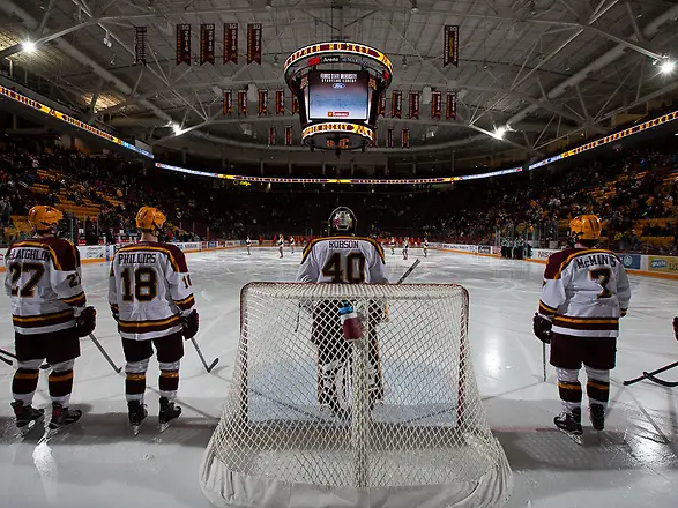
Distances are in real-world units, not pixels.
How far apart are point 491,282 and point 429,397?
8895 millimetres

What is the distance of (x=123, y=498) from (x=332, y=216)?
2.15 metres

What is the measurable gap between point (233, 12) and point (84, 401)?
512 inches

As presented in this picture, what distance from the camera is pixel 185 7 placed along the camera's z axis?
1228 cm

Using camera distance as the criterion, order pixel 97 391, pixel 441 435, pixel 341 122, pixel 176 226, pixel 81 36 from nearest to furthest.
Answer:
pixel 441 435 < pixel 97 391 < pixel 341 122 < pixel 81 36 < pixel 176 226

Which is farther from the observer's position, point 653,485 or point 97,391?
point 97,391

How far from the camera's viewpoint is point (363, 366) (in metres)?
2.02

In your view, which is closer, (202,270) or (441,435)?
(441,435)

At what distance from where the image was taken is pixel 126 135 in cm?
2681

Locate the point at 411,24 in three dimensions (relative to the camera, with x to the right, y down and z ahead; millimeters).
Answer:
(2714, -8535, 14831)

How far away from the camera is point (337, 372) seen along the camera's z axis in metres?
2.62

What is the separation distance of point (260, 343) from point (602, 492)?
2.08 meters

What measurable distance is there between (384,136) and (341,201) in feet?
34.1

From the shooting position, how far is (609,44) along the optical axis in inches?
602

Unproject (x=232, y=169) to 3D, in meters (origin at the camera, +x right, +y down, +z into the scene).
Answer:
(-10.14, -8.11, 38.20)

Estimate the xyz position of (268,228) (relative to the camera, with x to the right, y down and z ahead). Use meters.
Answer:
(-6.93, -2.57, 39.40)

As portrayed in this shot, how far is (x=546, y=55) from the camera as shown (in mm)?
16528

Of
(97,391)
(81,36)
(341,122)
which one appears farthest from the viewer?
(81,36)

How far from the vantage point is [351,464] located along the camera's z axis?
2.25 m

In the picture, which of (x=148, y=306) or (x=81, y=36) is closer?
(x=148, y=306)

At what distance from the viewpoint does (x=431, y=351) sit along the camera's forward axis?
8.34ft

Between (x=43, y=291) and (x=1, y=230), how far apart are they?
40.4 feet

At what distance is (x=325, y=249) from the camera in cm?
300
